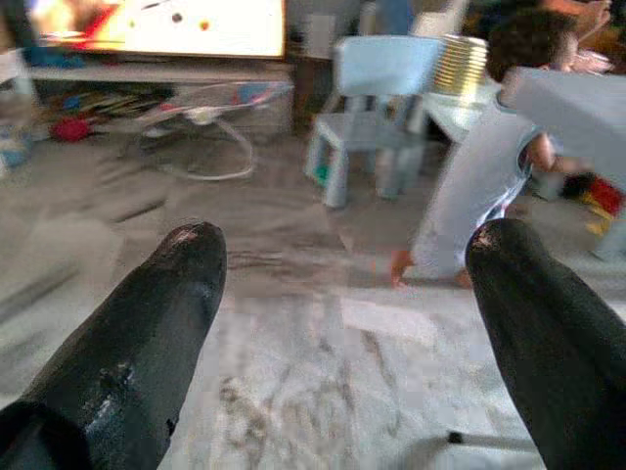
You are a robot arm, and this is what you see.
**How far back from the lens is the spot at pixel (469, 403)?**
The depth is 94.3 cm.

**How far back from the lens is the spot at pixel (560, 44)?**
The depth is 84.4 cm.

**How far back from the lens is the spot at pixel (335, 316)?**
The depth is 112.6 cm.

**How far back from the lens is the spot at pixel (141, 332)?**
The depth is 6.3 cm.

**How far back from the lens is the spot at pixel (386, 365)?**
The depth is 101.1 cm.

